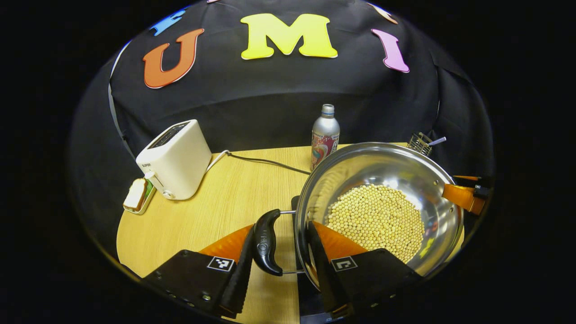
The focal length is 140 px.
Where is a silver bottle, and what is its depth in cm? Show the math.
Location: (325, 134)
Edges: (312, 136), (339, 137)
Span in pixels = √((339 - 312)² + (137 - 136)²) = 27 px
Physical span ≈ 5.6 cm
Depth = focal length × physical span / span in pixels = 140 × 5.6 / 27 = 29.0 cm
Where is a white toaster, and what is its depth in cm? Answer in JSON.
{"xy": [175, 157], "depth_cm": 24.4}
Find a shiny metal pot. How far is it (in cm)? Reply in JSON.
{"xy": [382, 166], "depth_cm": 20.1}
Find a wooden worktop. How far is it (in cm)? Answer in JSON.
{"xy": [234, 198], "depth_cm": 30.6}
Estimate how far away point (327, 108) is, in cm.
25.3
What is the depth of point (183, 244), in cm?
19.4
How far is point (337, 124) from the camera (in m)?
0.276
